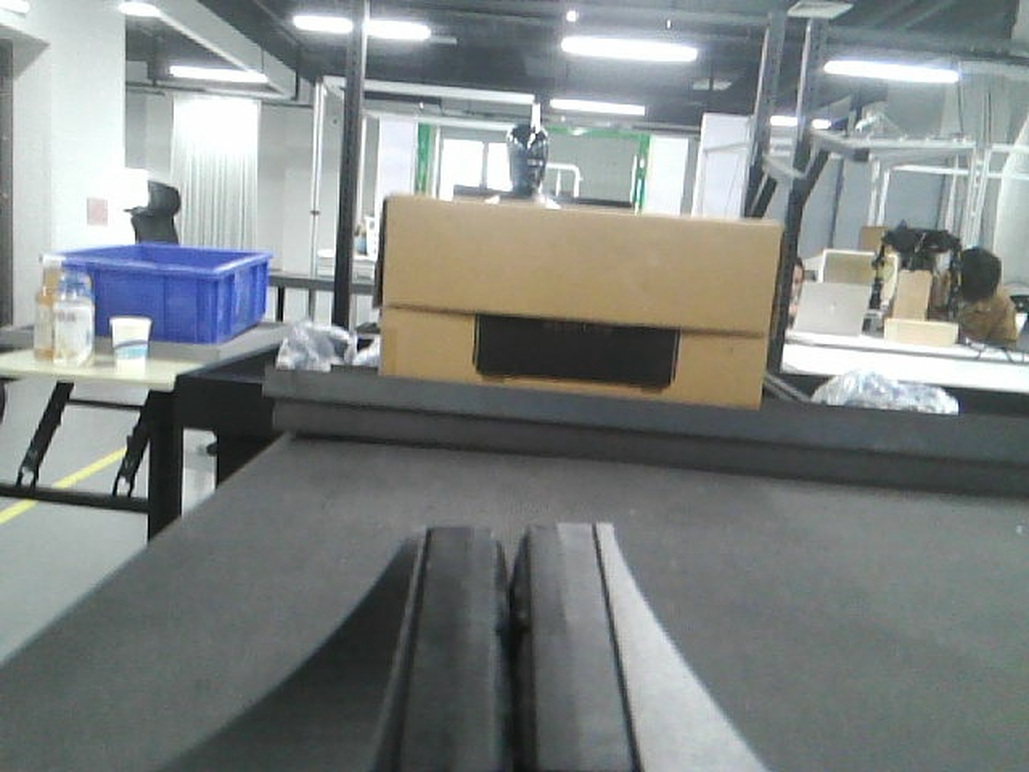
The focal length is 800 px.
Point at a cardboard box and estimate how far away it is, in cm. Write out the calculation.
Pixel: (595, 301)
Edges: (381, 281), (769, 315)
Span in pixels = sqrt((769 - 381)^2 + (315 - 281)^2) = 389 px
Real span: about 45.9 cm
Depth = focal length * real span / span in pixels = 800 * 45.9 / 389 = 94.4 cm
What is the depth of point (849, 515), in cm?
82.0
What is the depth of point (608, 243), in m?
0.923
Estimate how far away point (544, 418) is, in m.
0.926
